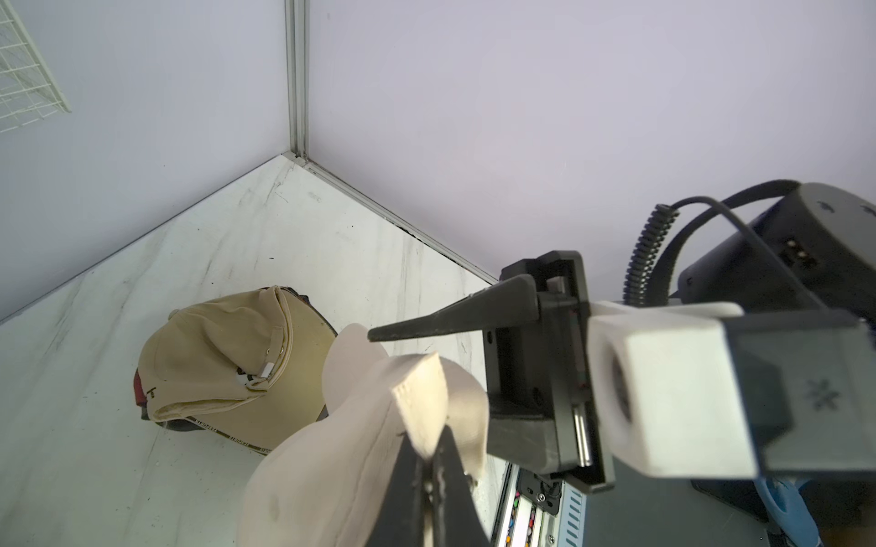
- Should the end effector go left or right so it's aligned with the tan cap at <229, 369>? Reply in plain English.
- I'm going with left.
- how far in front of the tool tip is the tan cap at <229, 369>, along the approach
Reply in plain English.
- Roughly 251 mm ahead of the tips.
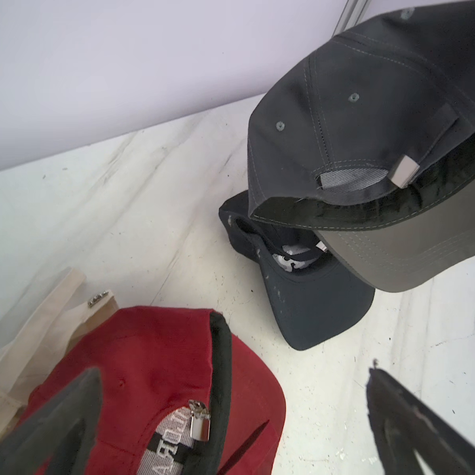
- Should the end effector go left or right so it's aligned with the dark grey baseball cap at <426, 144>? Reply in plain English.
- I'm going with right.
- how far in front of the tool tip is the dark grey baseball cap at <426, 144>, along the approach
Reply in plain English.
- Roughly 132 mm ahead of the tips.
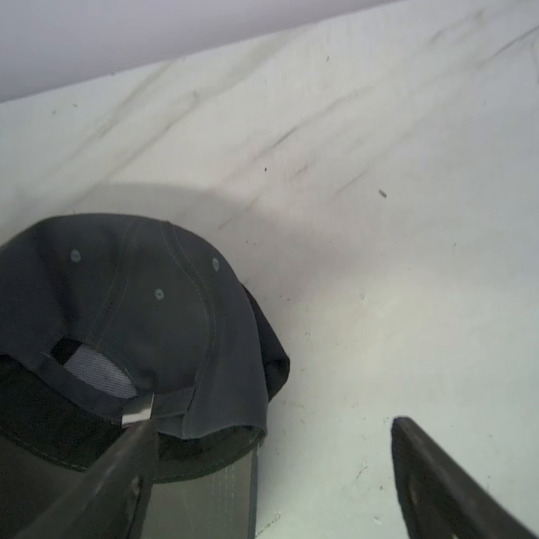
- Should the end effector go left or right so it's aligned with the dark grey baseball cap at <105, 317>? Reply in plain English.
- I'm going with left.
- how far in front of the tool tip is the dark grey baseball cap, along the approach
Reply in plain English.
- Roughly 122 mm ahead of the tips.
